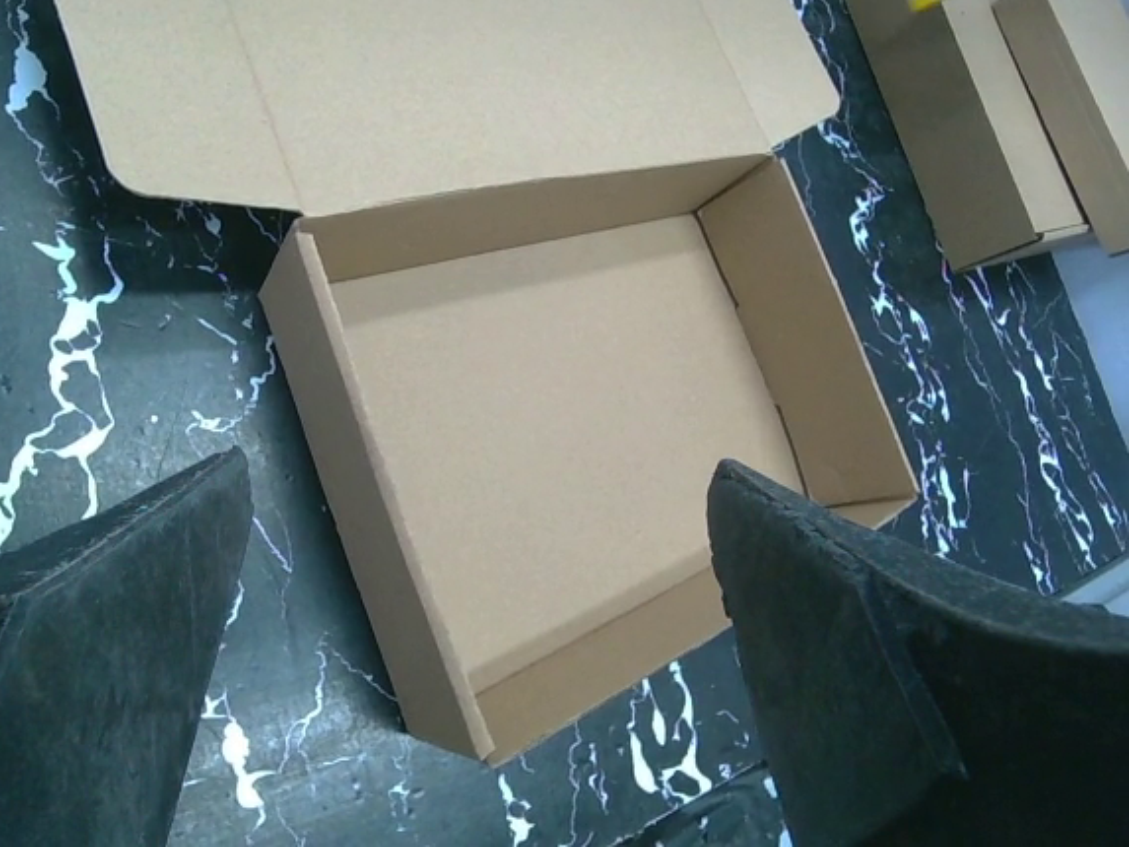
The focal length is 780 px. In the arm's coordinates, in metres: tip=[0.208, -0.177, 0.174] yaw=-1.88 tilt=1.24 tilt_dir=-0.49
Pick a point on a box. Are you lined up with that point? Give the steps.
Box: pixel (548, 296)
Where the gripper would land if lowered straight down: (271, 551)
Gap right in the image ≈ 0.119 m
Gap up in the image ≈ 0.127 m
Image right, in the arm's axes = (cos(yaw), sin(yaw)) = (cos(-1.88), sin(-1.88)) = (-0.304, -0.953)
Image up, in the arm's axes = (-sin(yaw), cos(yaw)) = (0.953, -0.304)
Move = gap right × image right + gap up × image up = 0.119 × (-0.304, -0.953) + 0.127 × (0.953, -0.304) = (0.085, -0.152) m
Goal = tip + move = (0.208, -0.177) + (0.085, -0.152) = (0.293, -0.329) m
Distance to move = √(0.085² + (-0.152)²) = 0.174 m
Lined up (within 0.02 m)? 0.174 ≥ 0.02, so no
